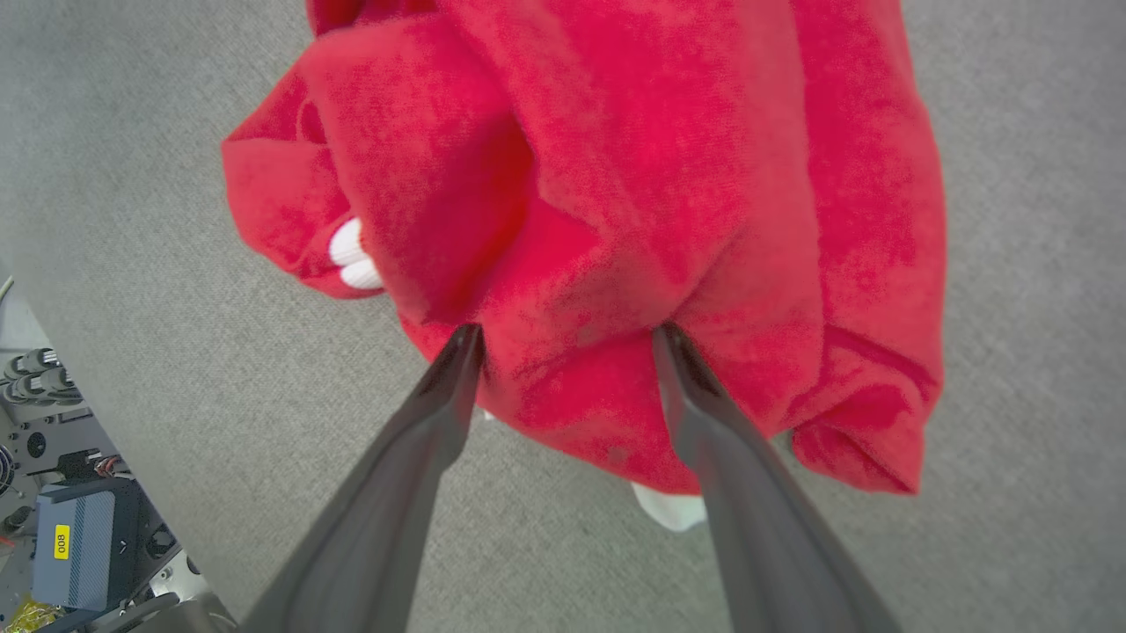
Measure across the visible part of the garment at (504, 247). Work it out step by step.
True span ≈ 17.1 cm
Edges: (251, 247), (944, 247)
Span in the image = 944 - 251 = 693 px
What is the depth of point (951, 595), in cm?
12.1
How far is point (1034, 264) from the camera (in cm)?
13.1
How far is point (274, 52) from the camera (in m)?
0.16
